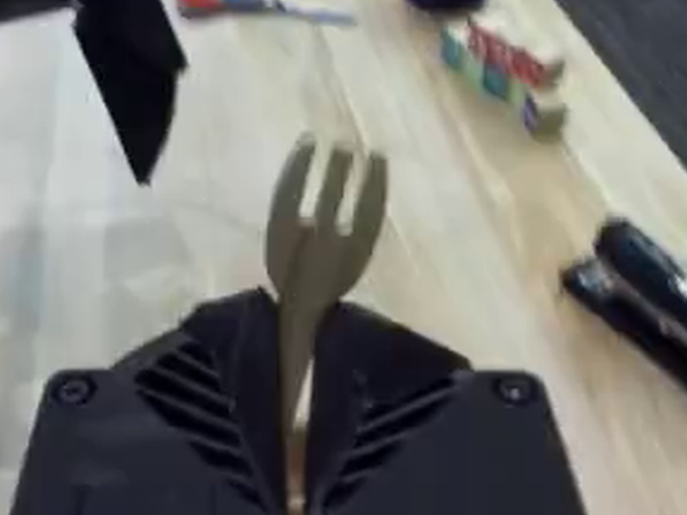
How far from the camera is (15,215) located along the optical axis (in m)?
0.691

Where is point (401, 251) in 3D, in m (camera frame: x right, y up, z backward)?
(0.045, 0.005, -0.684)

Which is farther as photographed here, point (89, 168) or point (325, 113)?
point (325, 113)

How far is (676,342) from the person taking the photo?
606 millimetres

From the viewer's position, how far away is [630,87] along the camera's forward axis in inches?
99.32

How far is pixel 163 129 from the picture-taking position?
18.05 inches

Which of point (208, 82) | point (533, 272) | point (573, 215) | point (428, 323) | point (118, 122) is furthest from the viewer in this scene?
point (208, 82)

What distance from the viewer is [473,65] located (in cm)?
85.6

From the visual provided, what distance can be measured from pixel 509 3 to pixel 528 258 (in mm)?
415

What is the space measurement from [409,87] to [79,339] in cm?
41.8

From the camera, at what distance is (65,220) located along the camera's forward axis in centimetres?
68.9

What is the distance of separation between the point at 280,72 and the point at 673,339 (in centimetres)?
45.3

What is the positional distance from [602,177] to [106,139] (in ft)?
1.430

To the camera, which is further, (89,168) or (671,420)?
(89,168)

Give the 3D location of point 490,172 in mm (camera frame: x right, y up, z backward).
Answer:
(125, 73, -761)

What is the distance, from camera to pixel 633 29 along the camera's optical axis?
2762 millimetres

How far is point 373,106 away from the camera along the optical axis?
0.826 metres
